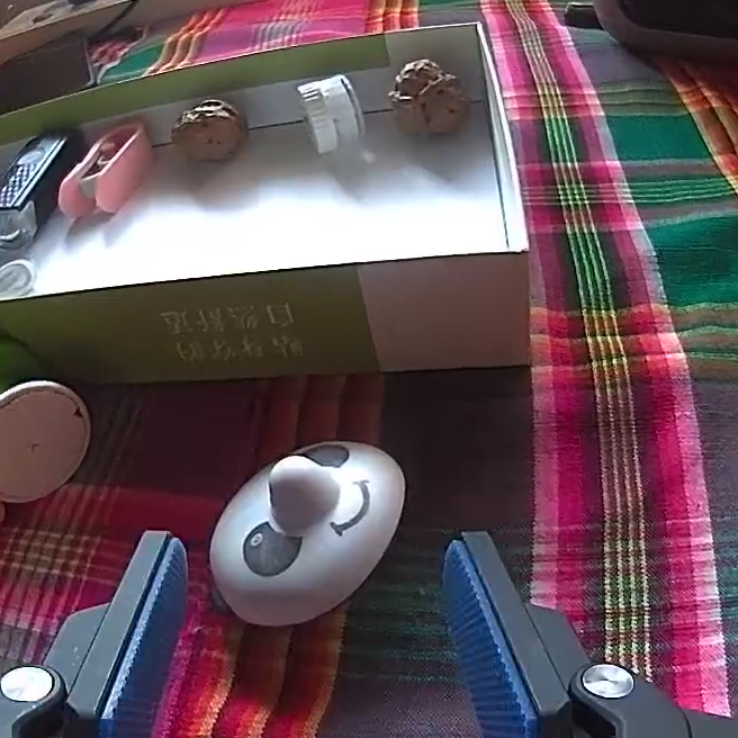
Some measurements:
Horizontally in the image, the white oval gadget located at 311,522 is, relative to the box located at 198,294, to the right.
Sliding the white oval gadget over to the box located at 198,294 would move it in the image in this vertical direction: up.
